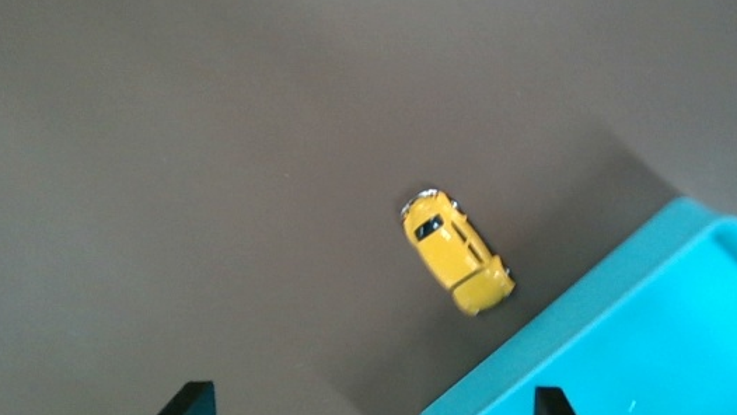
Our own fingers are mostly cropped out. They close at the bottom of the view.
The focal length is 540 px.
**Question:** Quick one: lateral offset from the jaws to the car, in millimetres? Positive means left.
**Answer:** -44

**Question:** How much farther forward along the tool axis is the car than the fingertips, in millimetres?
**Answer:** 251

